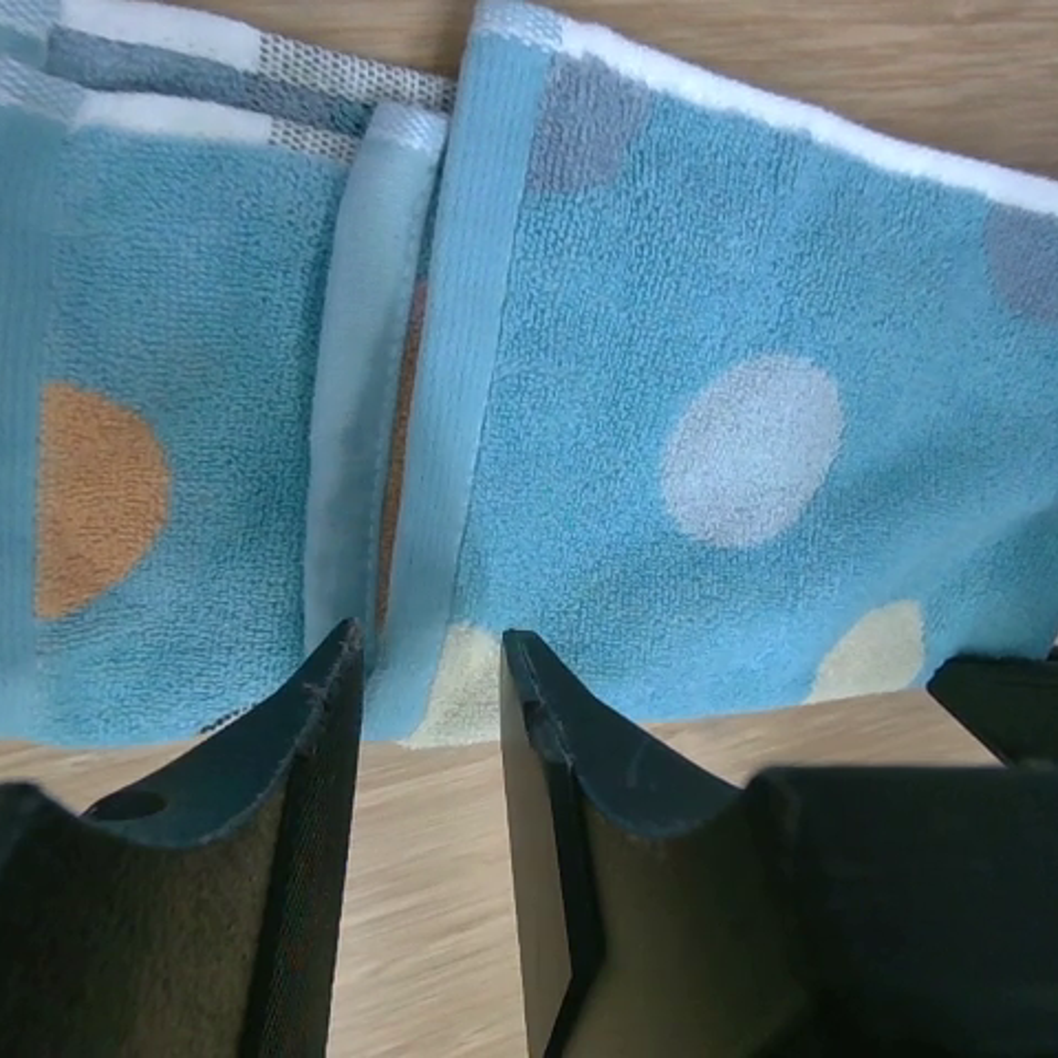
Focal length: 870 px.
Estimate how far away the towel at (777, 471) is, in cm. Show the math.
True size ≈ 13.5 cm
Opposite edges: (745, 709), (826, 113)
Apparent size = √((826 - 745)² + (709 - 113)²) = 601 px
Depth = focal length · true size / apparent size = 870 · 13.5 / 601 = 19.5 cm
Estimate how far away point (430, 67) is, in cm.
14.7
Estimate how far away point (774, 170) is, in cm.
16.0
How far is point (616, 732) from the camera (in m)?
0.094
